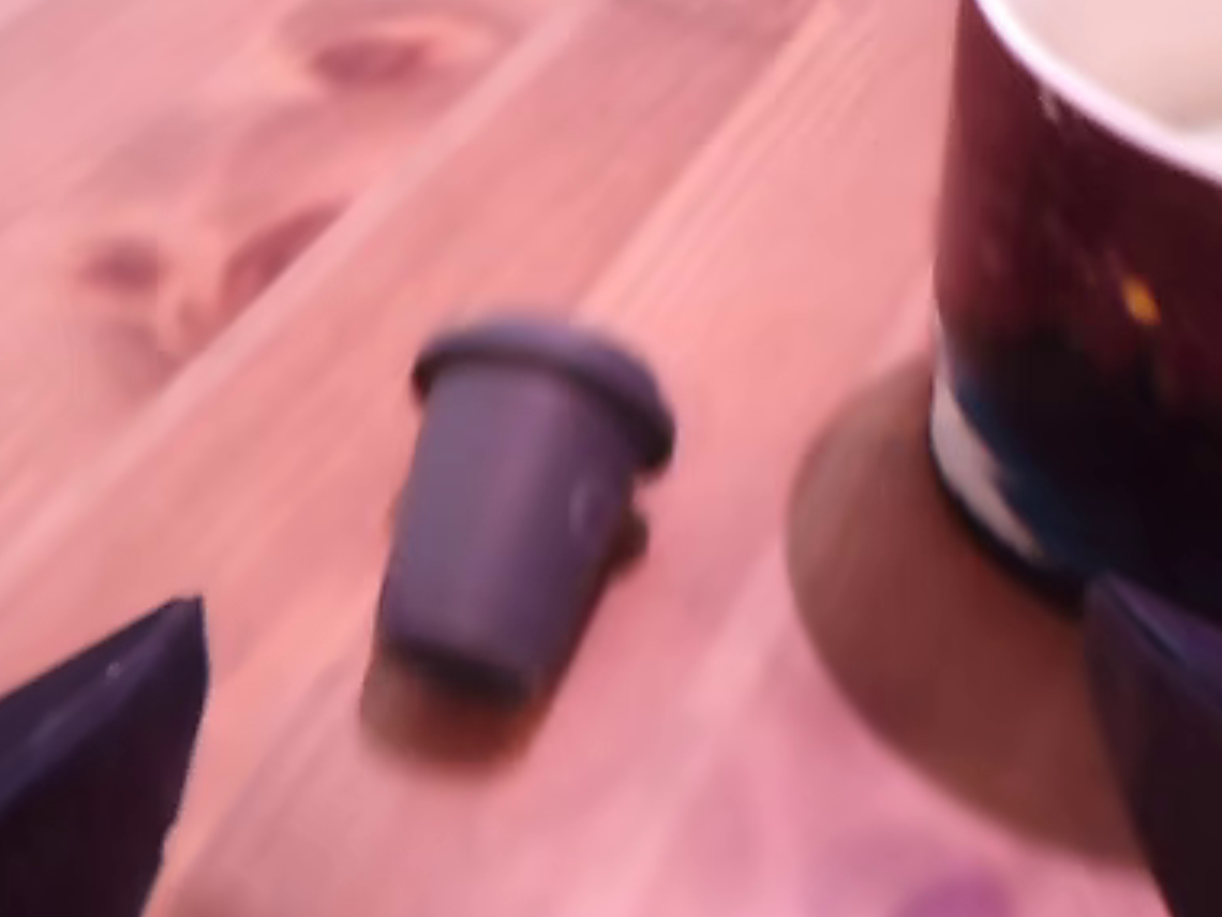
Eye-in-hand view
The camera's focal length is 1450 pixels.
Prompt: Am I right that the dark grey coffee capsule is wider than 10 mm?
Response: yes

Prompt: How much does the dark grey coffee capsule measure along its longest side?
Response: roughly 46 mm

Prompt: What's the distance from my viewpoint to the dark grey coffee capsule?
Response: roughly 178 mm

